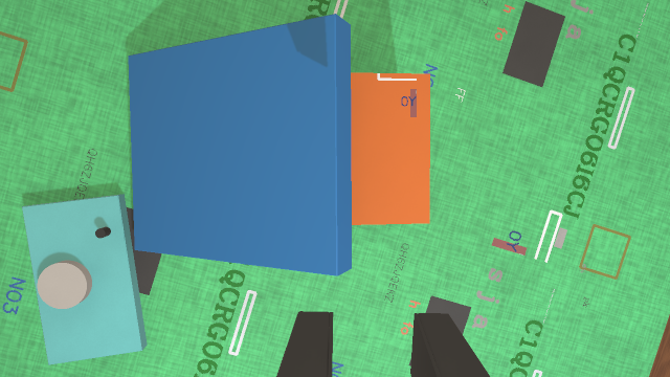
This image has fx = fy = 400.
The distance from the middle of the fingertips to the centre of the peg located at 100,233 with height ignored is 136 mm.
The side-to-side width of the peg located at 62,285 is 28 mm.
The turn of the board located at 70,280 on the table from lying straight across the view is 83°.
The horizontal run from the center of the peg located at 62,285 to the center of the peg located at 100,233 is 39 mm.
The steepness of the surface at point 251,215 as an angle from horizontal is 32°.
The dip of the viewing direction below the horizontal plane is 84°.
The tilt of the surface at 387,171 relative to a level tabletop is 0°.
